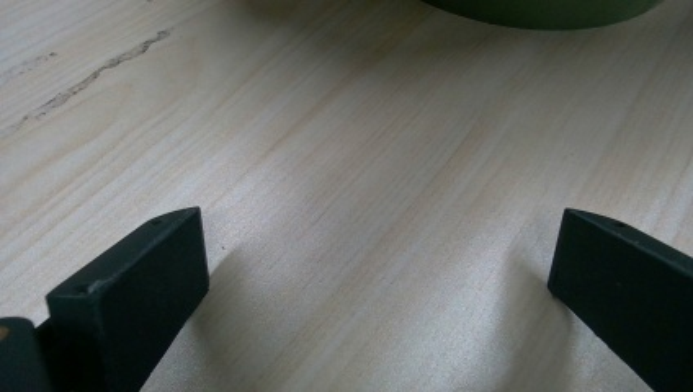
1. How far are point (656, 374) and point (419, 329) from each other? Answer in millimetres.
47 millimetres.
2. How far is point (111, 229) from me, looking through this camera? Answer in millimetres.
105 millimetres.
3. closer to camera: point (545, 77) or point (232, 338)?
Point (232, 338).
4. farther from camera: point (384, 213) or point (656, 374)?
Point (384, 213).
